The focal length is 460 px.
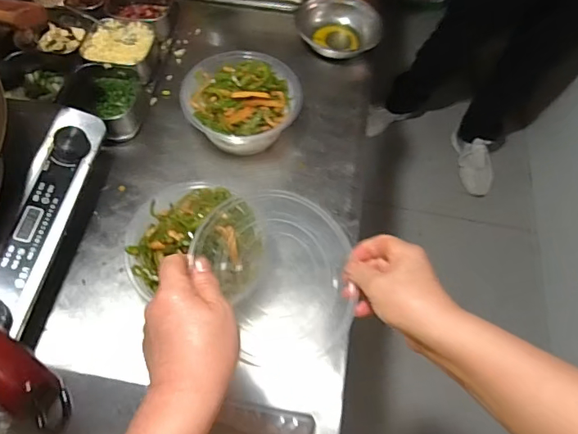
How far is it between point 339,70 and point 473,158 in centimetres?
99.3

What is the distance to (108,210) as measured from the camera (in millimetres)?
618

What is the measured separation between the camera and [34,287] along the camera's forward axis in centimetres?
49.6

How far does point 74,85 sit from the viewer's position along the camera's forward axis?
0.676 m

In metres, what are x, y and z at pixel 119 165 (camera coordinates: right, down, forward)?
(-0.243, -0.075, 0.660)

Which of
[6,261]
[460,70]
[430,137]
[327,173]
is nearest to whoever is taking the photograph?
[6,261]

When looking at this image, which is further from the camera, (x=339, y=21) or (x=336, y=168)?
(x=339, y=21)

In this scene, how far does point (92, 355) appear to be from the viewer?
533 millimetres

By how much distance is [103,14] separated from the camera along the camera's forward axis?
732 mm

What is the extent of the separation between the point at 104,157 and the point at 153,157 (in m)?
0.072

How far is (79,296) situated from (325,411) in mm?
316

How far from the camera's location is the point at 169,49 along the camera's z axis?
774mm

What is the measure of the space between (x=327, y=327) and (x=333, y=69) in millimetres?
431

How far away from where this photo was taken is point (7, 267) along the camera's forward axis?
49.5cm

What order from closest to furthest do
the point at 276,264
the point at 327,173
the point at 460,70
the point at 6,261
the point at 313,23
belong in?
the point at 6,261
the point at 276,264
the point at 327,173
the point at 313,23
the point at 460,70

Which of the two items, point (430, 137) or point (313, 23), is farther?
point (430, 137)

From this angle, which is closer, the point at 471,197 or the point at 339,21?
the point at 339,21

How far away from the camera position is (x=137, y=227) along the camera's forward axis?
0.552m

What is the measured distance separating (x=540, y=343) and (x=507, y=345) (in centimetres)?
130.4

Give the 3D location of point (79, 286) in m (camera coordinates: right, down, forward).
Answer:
(-0.252, 0.082, 0.564)

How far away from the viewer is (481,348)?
346 millimetres

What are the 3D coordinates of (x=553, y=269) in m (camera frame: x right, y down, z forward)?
(0.816, 0.161, 1.426)

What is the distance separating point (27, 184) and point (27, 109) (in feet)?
0.349
